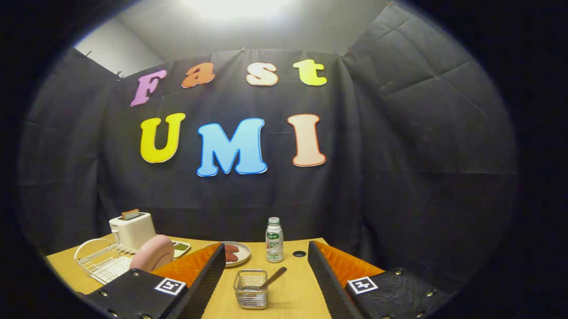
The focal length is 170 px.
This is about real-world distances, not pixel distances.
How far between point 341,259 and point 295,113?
0.820 m

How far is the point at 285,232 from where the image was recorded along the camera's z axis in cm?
75.1

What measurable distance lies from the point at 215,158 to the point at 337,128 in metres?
0.629

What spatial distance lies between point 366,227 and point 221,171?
780 mm

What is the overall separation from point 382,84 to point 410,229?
73.7 centimetres

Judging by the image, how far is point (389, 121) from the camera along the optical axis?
644 millimetres

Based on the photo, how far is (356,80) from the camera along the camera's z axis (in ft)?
2.716

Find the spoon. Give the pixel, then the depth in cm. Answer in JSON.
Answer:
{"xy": [273, 278], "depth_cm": 24.6}

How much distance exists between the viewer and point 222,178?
0.764 meters

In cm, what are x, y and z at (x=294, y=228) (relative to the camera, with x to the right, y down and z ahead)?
(5.6, 38.0, 75.9)

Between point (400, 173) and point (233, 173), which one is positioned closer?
point (400, 173)

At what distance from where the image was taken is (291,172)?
797 millimetres

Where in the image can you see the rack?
(100, 260)

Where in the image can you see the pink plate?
(152,252)

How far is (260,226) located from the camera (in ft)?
2.444

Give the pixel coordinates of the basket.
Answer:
[251, 289]

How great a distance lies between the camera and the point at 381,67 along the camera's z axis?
63.2 centimetres

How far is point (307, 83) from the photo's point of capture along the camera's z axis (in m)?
0.871

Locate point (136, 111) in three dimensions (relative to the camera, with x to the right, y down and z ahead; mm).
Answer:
(-921, -391, 748)

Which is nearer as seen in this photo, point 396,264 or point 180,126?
point 396,264
